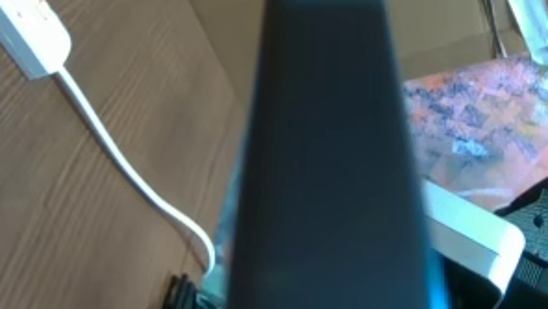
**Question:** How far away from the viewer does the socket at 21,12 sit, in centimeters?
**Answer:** 54 centimeters or so.

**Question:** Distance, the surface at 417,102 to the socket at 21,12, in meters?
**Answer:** Close to 0.68 meters.

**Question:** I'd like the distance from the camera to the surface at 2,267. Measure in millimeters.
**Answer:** It's roughly 502 millimeters from the lens.

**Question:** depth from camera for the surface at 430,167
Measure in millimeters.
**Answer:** I'd say 1119 millimeters.

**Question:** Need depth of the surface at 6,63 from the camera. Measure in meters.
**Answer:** Depth: 0.55 meters.

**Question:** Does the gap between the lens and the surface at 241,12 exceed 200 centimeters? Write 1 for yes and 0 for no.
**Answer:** 0

